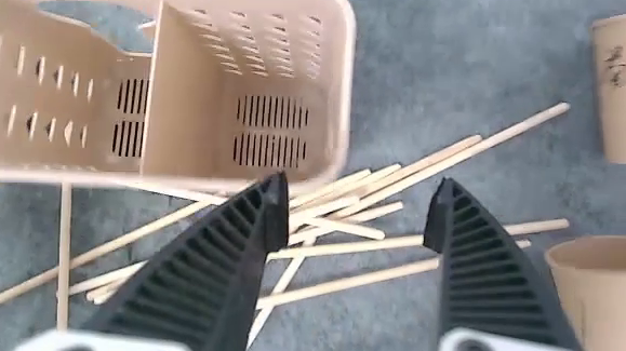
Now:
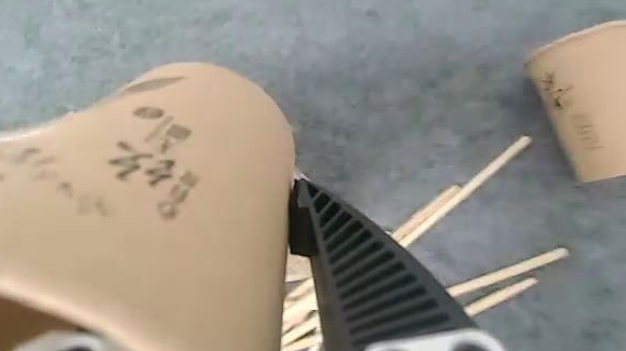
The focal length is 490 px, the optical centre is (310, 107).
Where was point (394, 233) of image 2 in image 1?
[405, 167]
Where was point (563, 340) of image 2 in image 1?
hidden
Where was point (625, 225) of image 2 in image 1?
out of view
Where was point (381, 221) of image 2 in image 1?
[393, 153]
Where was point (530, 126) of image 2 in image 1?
[571, 94]
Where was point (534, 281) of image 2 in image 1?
[528, 243]
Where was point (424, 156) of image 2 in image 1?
[454, 97]
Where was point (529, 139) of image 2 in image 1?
[566, 107]
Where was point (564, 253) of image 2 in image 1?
[565, 224]
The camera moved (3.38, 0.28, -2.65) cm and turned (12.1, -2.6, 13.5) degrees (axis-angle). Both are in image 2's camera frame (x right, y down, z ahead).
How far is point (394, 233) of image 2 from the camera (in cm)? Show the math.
Match in image 1: (405, 167)
Lens distortion: small
With the camera's turn undone = (405, 167) rotated by (-12.1, 2.6, -13.5) degrees = (458, 248)
Shift in x = 458 - 394 = 64 px
Pixels from centre = 458 - 310 = 148 px
Depth = (focal length * move right - pixels from centre * move ahead) / shift = (490 * 3.38 - 148 * (-2.65)) / 64 = (1656.2 - (-392.2)) / 64 = 2048.4 / 64 = 32.0 cm
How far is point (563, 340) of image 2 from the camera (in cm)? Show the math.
Match in image 1: hidden, so can't triangulate
Estimated depth: about 29.2 cm
